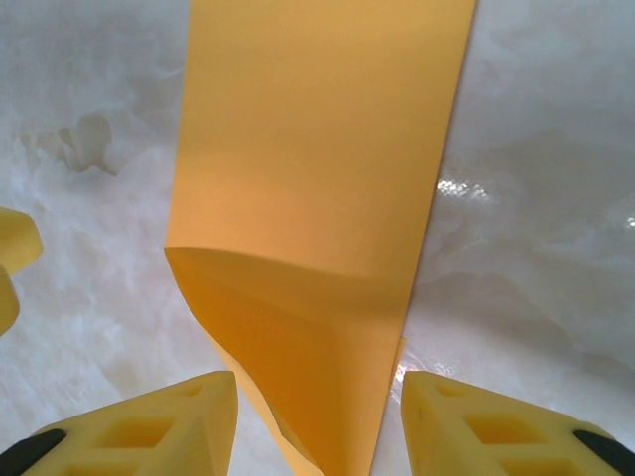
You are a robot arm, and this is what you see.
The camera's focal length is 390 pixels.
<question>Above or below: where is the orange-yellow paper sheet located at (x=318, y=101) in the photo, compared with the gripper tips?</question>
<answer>above</answer>
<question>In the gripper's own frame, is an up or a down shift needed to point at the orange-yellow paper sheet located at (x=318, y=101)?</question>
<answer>up</answer>
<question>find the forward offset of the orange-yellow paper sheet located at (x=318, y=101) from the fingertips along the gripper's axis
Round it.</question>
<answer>0.06 metres</answer>
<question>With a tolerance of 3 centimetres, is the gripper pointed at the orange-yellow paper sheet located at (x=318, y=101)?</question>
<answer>nope</answer>
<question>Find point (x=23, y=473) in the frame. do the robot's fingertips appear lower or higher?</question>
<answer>higher</answer>
